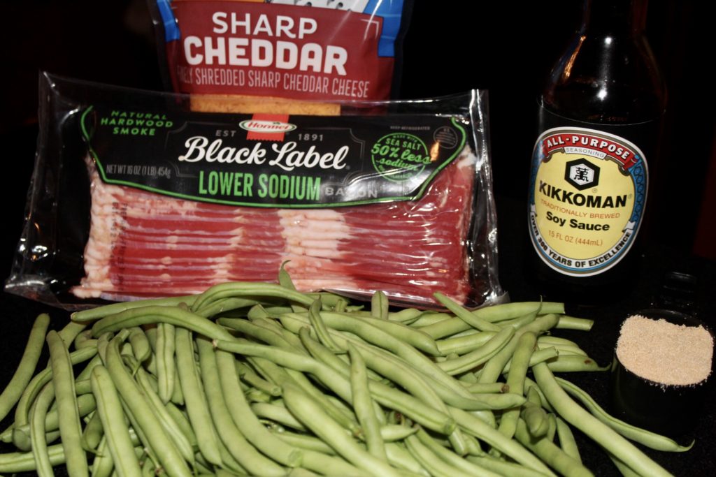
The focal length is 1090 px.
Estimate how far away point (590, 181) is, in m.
0.60
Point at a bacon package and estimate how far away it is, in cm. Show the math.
Location: (256, 200)
Edge pixels: (31, 196), (493, 203)
Apparent size = √((493 − 31)² + (203 − 196)²) = 462 px
Real size ≈ 27.5 cm
Distance = focal length × real size ÷ apparent size = 1090 × 27.5 ÷ 462 = 64.9 cm
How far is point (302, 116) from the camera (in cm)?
66.2
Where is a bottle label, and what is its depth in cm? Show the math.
Location: (585, 198)
Edge pixels: (579, 275), (589, 128)
Apparent size = √((589 − 579)² + (275 − 128)²) = 147 px
Real size ≈ 8.2 cm
Distance = focal length × real size ÷ apparent size = 1090 × 8.2 ÷ 147 = 60.8 cm
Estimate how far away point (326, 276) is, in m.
0.65
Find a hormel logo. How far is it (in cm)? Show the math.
Location: (266, 126)
Edge pixels: (238, 124), (295, 128)
Apparent size = √((295 − 238)² + (128 − 124)²) = 57 px
Real size ≈ 3.4 cm
Distance = focal length × real size ÷ apparent size = 1090 × 3.4 ÷ 57 = 65.0 cm
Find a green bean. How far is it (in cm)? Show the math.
Location: (343, 383)
Edge pixels: (218, 339), (452, 423)
Apparent size = √((452 − 218)² + (423 − 339)²) = 249 px
Real size ≈ 11.6 cm
Distance = focal length × real size ÷ apparent size = 1090 × 11.6 ÷ 249 = 50.8 cm
